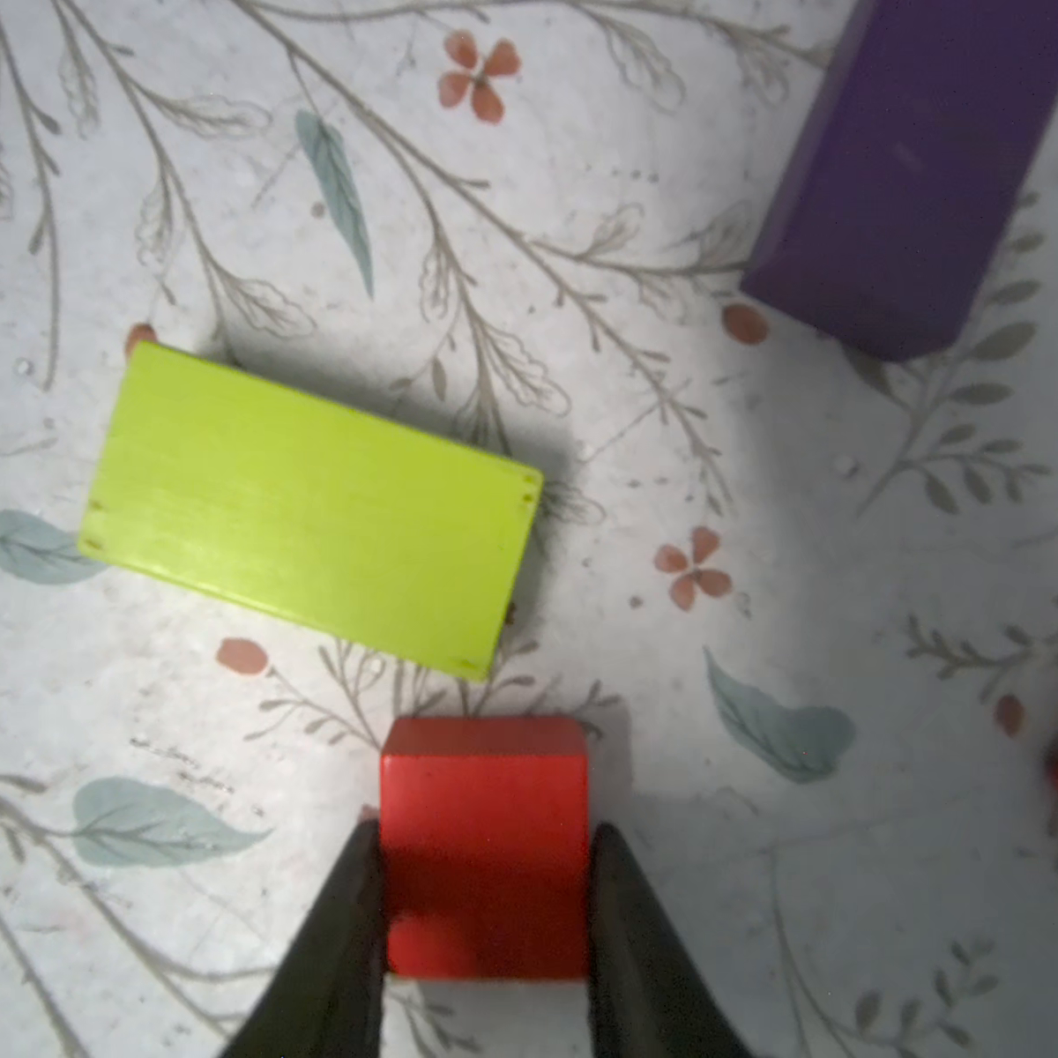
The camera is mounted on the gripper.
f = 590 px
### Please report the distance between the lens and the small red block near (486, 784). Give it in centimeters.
8.4 centimeters.

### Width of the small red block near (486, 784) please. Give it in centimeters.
2.9 centimeters.

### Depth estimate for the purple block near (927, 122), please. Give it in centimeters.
8.2 centimeters.

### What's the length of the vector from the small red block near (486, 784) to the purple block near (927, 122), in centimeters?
10.6 centimeters.

